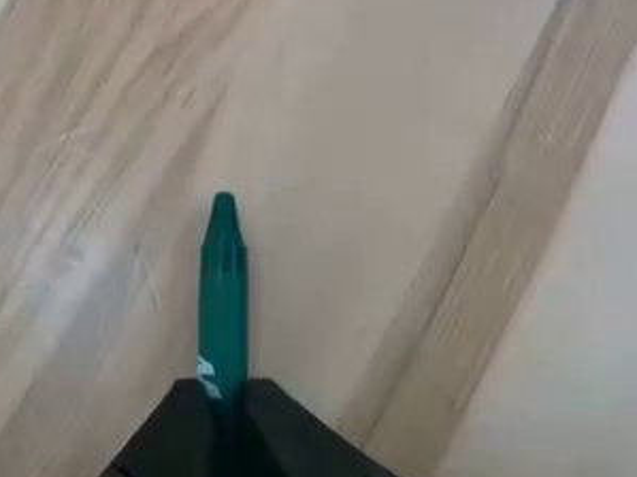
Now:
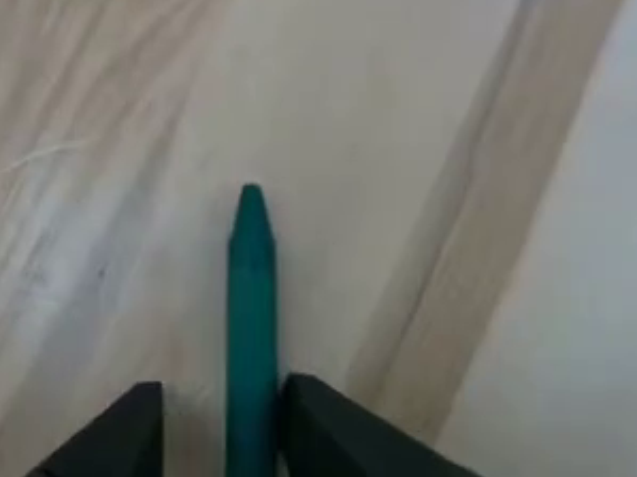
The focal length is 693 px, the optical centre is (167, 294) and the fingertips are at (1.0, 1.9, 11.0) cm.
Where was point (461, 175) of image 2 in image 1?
[490, 172]
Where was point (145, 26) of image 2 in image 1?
[191, 18]
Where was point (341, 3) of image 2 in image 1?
[381, 12]
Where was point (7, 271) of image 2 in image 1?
[44, 242]
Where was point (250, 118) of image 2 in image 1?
[284, 114]
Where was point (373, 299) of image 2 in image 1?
[397, 298]
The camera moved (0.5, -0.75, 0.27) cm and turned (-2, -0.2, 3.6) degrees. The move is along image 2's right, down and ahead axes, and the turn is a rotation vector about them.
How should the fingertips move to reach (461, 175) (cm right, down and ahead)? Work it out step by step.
Same point in image 1: (490, 172)
Lens distortion: small
With the camera's turn undone = (490, 172) rotated by (2, 0.2, -3.6) degrees = (486, 126)
Disparity in y = 126 - 175 = -49 px
Pixels from centre = 126 - 294 = -168 px
Depth = (focal length * move down - pixels from centre * move ahead) / disparity = (693 * (-0.75) - (-168) * 0.27) / (-49) = (-519.75 - (-45.36)) / (-49) = -474.39 / (-49) = 9.7 cm
Right of the camera = (x - centre x) * depth / focal length = (461 - 167) * 9.7 / 693 = 4.1 cm
Down from the camera = (y - centre y) * depth / focal length = (175 - 294) * 9.7 / 693 = -1.7 cm
From the fingertips = (right, down, depth) - fingertips = (4.1, -1.7, 9.7) - (1.0, 1.9, 11.0) = (3.1, -3.6, -1.3) cm
Would the fingertips close on that exact spot? no
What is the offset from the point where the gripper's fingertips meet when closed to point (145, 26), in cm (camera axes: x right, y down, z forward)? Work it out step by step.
Same point in image 1: (191, 18)
Lens distortion: small
With the camera's turn undone = (191, 18) rotated by (2, 0.2, -3.6) degrees = (175, -12)
Disparity in y = -12 - 26 = -38 px
Pixels from centre = -12 - 294 = -306 px
Depth = (focal length * move down - pixels from centre * move ahead) / disparity = (693 * (-0.75) - (-306) * 0.27) / (-38) = (-519.75 - (-82.62)) / (-38) = -437.13 / (-38) = 11.5 cm
Right of the camera = (x - centre x) * depth / focal length = (145 - 167) * 11.5 / 693 = -0.4 cm
Down from the camera = (y - centre y) * depth / focal length = (26 - 294) * 11.5 / 693 = -4.4 cm
From the fingertips = (right, down, depth) - fingertips = (-0.4, -4.4, 11.5) - (1.0, 1.9, 11.0) = (-1.4, -6.3, 0.5) cm
Would the fingertips close on that exact spot? no
